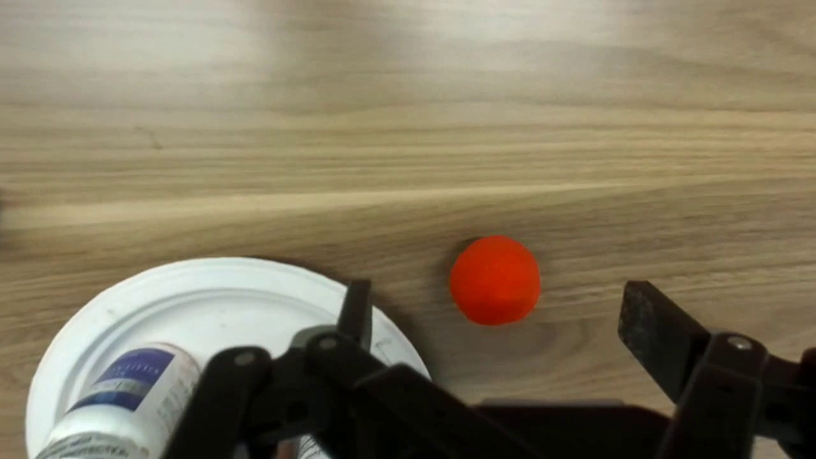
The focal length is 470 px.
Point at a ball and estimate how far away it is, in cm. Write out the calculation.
Pixel: (495, 281)
Edges: (449, 284), (539, 276)
Size in pixels = √((539 - 449)² + (284 - 276)²) = 90 px
True size ≈ 4.4 cm
Depth = focal length · true size / size in pixels = 470 · 4.4 / 90 = 23.0 cm
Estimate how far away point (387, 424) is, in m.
0.09
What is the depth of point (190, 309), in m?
0.25
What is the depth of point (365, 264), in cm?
25.4
